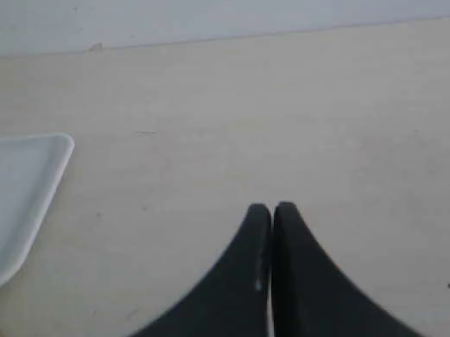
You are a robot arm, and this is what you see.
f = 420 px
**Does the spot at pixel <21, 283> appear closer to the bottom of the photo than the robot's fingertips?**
yes

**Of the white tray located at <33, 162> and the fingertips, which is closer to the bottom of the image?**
the fingertips

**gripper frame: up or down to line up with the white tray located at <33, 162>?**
down

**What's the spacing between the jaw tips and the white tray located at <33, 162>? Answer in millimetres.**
403

